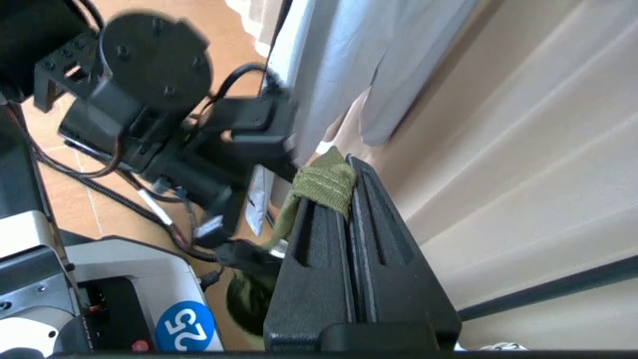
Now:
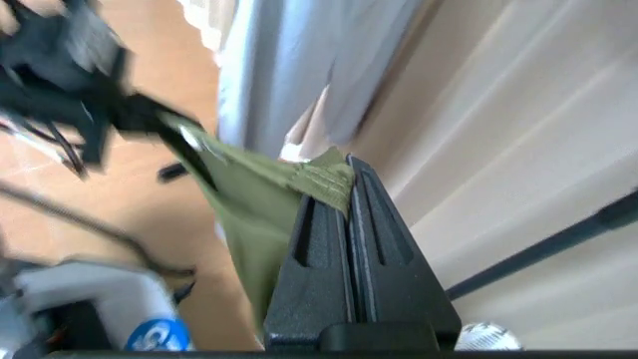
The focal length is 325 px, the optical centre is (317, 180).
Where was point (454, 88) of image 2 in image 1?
[505, 97]
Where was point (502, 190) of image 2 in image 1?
[546, 208]
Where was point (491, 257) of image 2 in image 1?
[525, 275]
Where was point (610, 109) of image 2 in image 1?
out of view
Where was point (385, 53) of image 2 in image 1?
[434, 55]
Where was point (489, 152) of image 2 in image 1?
[537, 167]
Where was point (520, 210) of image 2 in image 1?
[563, 231]
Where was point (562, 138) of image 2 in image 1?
[622, 160]
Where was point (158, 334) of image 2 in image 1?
[188, 315]
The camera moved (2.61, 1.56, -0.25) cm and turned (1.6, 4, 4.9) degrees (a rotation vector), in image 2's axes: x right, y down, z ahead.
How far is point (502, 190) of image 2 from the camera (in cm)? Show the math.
In image 1: (546, 208)
Lens distortion: small
With the camera's turn undone = (546, 208) rotated by (-1.6, -4, -4.9) degrees = (516, 198)
Disparity in x = 516 - 502 = 14 px
Pixels from centre = 516 - 317 = 199 px
Depth = (focal length × move right - pixels from centre × move ahead) / disparity = (325 × 2.61 - 199 × (-0.25)) / 14 = (848.25 - (-49.75)) / 14 = 898 / 14 = 64.1 cm
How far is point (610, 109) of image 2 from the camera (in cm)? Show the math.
In image 1: out of view, so can't triangulate
Depth ≈ 46.6 cm
